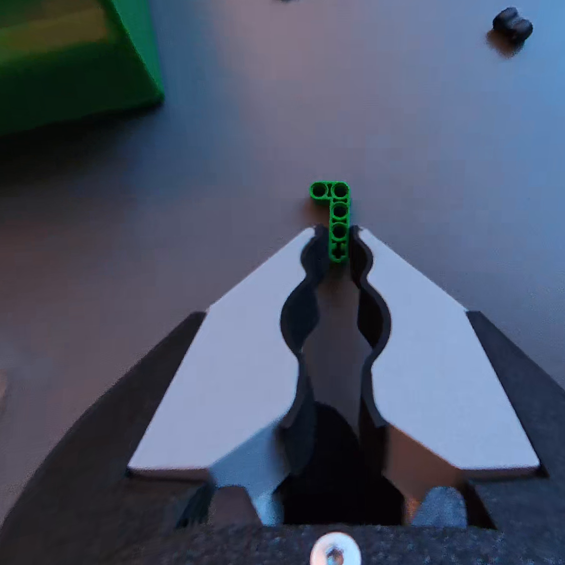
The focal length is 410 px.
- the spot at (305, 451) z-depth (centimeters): 8.0
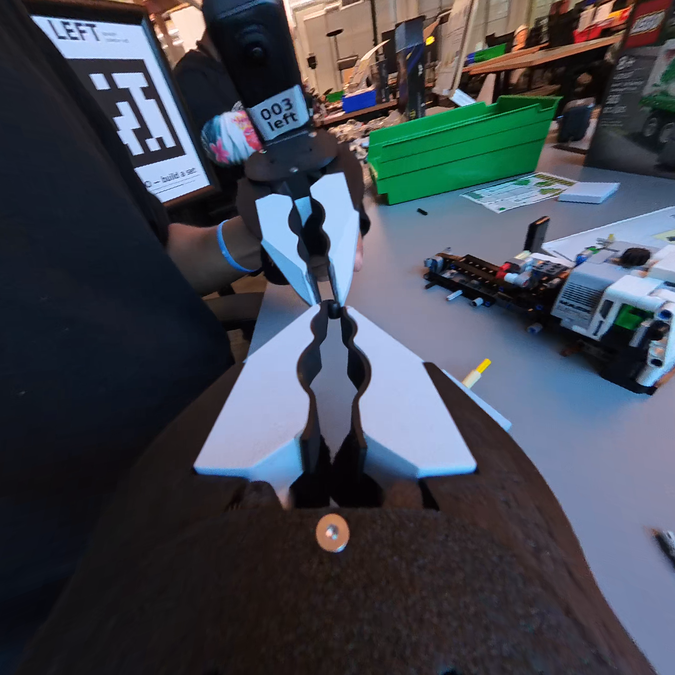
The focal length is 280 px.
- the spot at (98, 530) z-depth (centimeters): 5.4
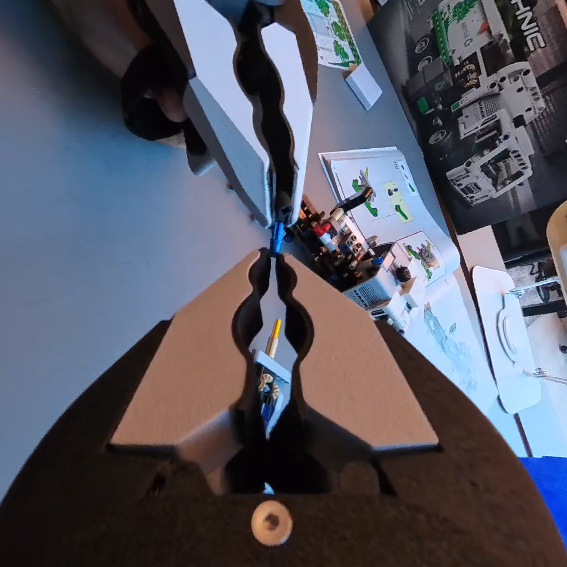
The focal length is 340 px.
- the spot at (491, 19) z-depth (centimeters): 42.5
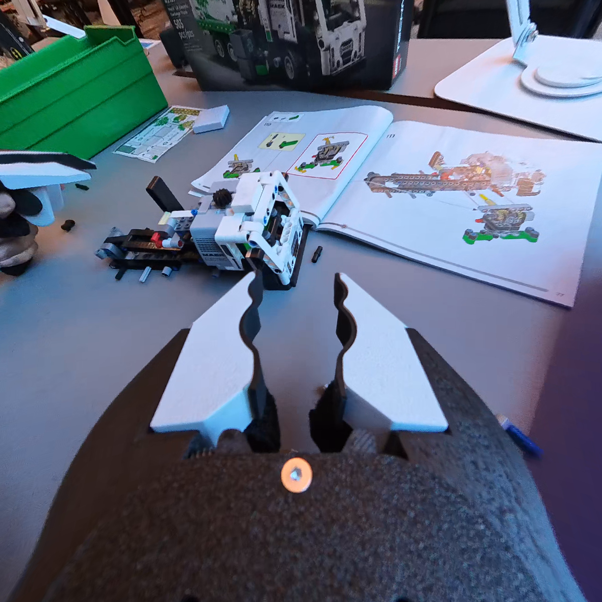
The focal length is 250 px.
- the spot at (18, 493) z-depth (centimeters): 17.8
